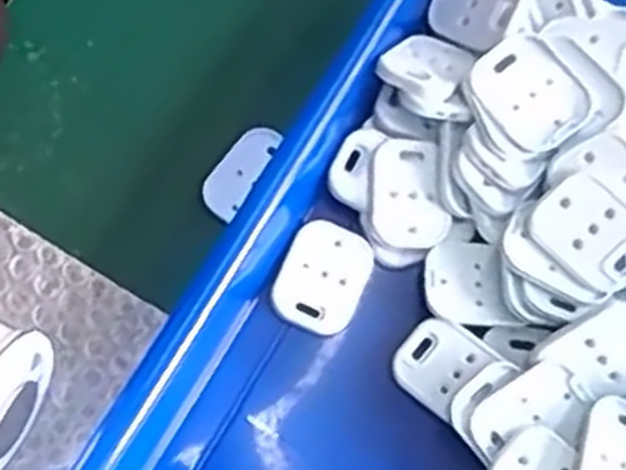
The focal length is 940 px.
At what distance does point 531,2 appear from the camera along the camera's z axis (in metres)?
0.355

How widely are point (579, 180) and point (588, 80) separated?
3.7 centimetres

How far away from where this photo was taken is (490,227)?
340mm

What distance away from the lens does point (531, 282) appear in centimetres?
32.9

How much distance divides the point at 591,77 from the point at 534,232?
57 millimetres

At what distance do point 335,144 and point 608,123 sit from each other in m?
0.093

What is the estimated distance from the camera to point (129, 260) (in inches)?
13.38

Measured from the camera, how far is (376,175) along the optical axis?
1.129 ft

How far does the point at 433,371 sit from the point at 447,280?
1.29 inches

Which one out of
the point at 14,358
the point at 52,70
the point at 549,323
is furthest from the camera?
the point at 52,70

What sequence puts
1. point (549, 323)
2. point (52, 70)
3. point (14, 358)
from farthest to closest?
point (52, 70), point (549, 323), point (14, 358)

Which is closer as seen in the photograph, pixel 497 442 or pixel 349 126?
pixel 497 442

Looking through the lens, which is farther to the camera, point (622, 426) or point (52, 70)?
point (52, 70)

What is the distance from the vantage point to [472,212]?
13.41 inches

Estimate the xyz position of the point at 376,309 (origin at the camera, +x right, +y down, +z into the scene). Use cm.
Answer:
(2.2, 2.7, 34.7)

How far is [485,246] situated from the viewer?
34.1 centimetres

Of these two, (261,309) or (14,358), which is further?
(261,309)

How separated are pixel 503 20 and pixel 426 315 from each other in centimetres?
11.1

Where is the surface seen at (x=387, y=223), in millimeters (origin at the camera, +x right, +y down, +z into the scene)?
(26, -4, 343)

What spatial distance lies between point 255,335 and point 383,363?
1.84 inches

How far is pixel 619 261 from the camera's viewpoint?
326 mm

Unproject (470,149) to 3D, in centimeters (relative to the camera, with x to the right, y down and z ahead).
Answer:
(5.4, -2.9, 33.7)

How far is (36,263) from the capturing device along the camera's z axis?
336 mm
